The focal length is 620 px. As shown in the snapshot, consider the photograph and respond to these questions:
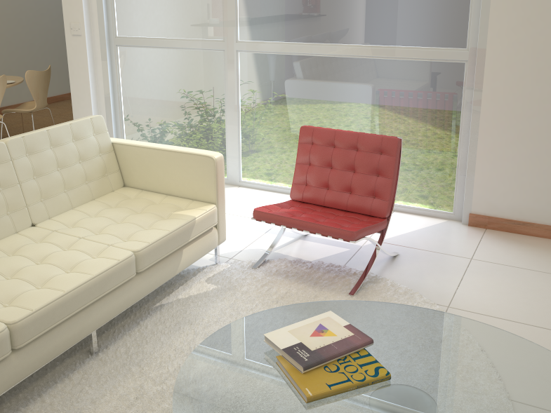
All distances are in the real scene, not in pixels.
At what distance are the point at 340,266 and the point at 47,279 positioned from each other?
1.83m

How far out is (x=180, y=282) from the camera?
12.3ft

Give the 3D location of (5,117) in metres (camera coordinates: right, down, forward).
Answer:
(-3.73, -1.23, 8.42)

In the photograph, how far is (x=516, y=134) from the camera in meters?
4.28

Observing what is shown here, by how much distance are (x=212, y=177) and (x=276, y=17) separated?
5.83 feet

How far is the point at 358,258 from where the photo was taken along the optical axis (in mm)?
4103

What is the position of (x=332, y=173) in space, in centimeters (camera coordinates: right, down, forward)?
(37, -22, 403)

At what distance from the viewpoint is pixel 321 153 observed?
406 centimetres

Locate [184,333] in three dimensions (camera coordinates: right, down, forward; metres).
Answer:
(-0.47, 0.65, 3.23)

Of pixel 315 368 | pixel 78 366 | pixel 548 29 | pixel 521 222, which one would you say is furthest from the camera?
pixel 521 222

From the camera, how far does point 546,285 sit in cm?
375

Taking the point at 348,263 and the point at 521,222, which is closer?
the point at 348,263

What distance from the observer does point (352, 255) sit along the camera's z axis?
4145 mm

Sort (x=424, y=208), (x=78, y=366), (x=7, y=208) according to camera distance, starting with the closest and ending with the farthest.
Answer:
(x=78, y=366) < (x=7, y=208) < (x=424, y=208)

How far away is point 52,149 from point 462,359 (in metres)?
2.54

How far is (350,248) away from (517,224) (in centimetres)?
123

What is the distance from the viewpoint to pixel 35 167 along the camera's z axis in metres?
3.49

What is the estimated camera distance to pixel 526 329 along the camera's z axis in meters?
3.29

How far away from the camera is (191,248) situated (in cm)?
361

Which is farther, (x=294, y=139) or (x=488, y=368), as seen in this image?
(x=294, y=139)

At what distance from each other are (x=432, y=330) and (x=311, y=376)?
1.98 feet

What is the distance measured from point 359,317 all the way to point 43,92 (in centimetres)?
520

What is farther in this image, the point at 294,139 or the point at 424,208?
the point at 294,139
